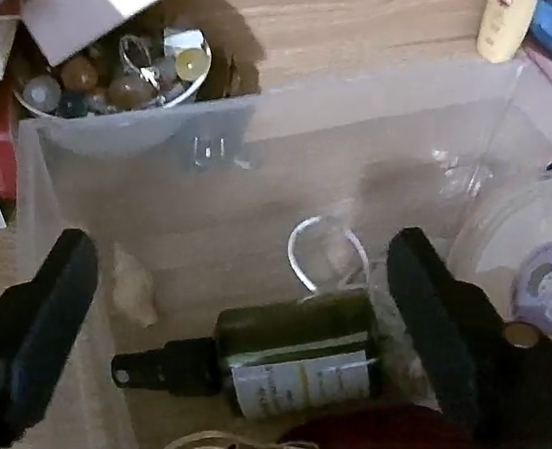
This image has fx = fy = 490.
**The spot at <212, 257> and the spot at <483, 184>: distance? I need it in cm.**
~17 cm

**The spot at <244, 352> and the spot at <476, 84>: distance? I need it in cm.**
~18 cm

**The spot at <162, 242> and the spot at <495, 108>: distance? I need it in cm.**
~20 cm

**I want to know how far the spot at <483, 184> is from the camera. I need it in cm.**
The camera is 28 cm from the spot at <483, 184>.

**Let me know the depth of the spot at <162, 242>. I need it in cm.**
Looks like 23 cm.

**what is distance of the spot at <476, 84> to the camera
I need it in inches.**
The camera is 9 in from the spot at <476, 84>.

